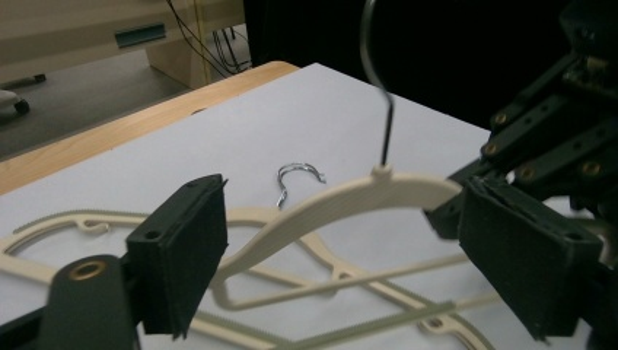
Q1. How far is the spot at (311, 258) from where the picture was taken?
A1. 11.4 in.

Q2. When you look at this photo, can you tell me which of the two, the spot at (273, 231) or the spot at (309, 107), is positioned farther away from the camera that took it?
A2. The spot at (309, 107) is more distant.

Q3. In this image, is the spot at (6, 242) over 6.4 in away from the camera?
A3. Yep.

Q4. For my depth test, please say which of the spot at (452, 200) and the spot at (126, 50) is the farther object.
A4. Looks like the spot at (126, 50).

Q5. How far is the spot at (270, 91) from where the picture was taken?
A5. 20.6 in from the camera.

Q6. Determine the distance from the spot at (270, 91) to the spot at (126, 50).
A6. approx 44.6 in

